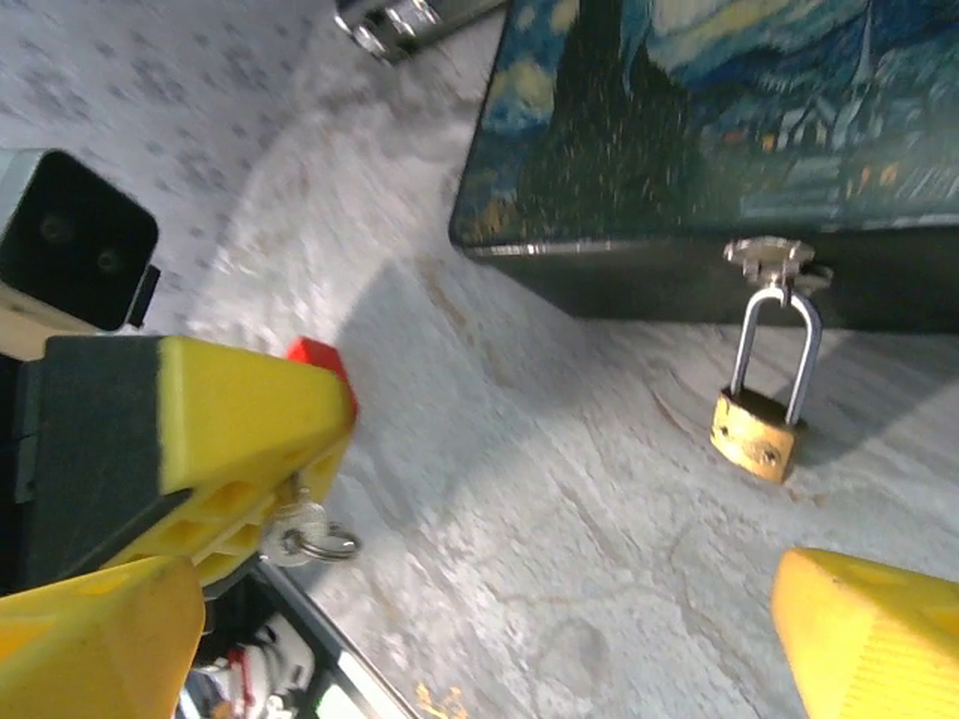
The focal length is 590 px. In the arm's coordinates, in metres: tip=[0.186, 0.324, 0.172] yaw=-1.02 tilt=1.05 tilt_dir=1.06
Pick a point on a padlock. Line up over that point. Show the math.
Padlock: at (752, 432)
Where the gripper would land: (775, 596)
Error right in the picture ≈ 0.009 m (measured parallel to the ground, though from here the point appears left of the landing spot)
Error up in the picture ≈ 0.052 m
Picture right, in the arm's axes = (cos(yaw), sin(yaw)) = (cos(-1.02), sin(-1.02)) = (0.523, -0.852)
Picture up, in the arm's axes = (-sin(yaw), cos(yaw)) = (0.852, 0.523)
Move = error right * picture right + error up * picture up = 0.009 * (0.523, -0.852) + 0.052 * (0.852, 0.523) = (0.049, 0.020) m
Goal = tip + move = (0.186, 0.324) + (0.049, 0.020) = (0.235, 0.344) m
Distance to move = sqrt(0.049^2 + 0.020^2) = 0.053 m
Lined up before the move (within 0.02 m)? 0.053 >= 0.02, so no
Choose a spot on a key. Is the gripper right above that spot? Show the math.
Key: at (307, 528)
Where the gripper would land: (775, 596)
Error right in the picture ≈ -0.055 m
Error up in the picture ≈ 0.014 m
Picture right, in the arm's axes = (cos(yaw), sin(yaw)) = (cos(-1.02), sin(-1.02)) = (0.523, -0.852)
Picture up, in the arm's axes = (-sin(yaw), cos(yaw)) = (0.852, 0.523)
Move = error right * picture right + error up * picture up = -0.055 * (0.523, -0.852) + 0.014 * (0.852, 0.523) = (-0.017, 0.054) m
Goal = tip + move = (0.186, 0.324) + (-0.017, 0.054) = (0.169, 0.378) m
Distance to move = sqrt((-0.017)^2 + 0.054^2) = 0.057 m
Lined up (within 0.02 m)? 0.057 >= 0.02, so no
